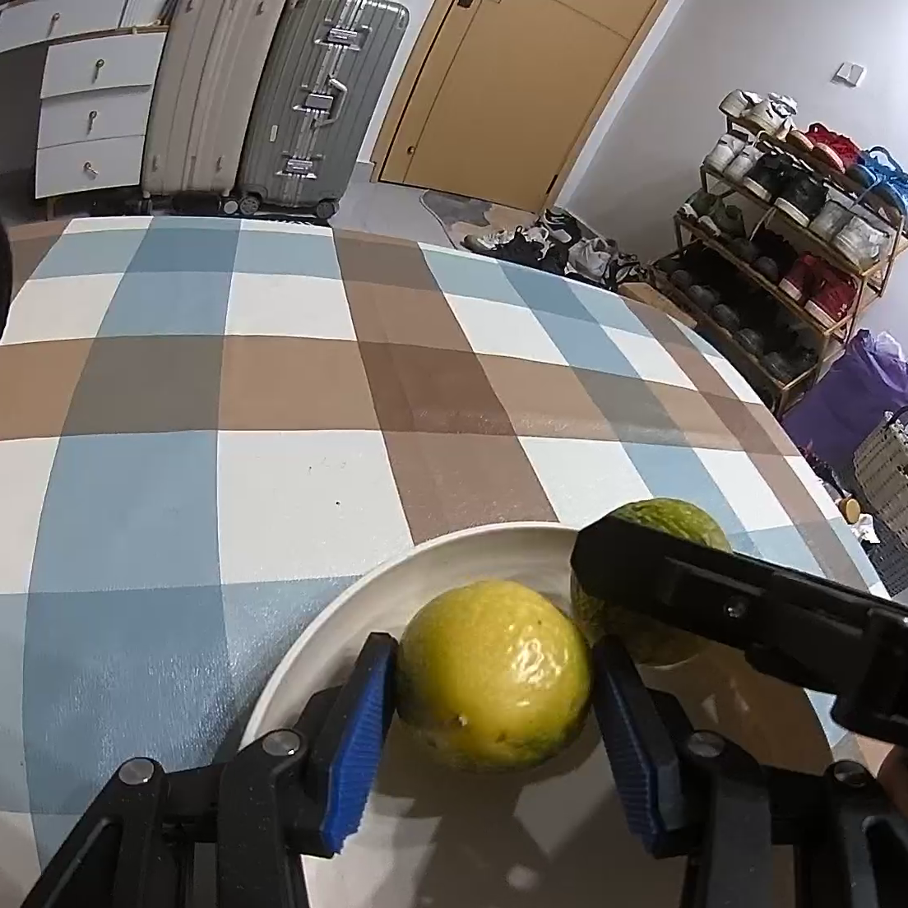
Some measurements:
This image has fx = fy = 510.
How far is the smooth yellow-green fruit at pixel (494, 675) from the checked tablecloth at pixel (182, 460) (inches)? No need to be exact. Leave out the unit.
5
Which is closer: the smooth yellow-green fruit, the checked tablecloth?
smooth yellow-green fruit
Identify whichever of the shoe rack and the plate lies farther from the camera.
shoe rack
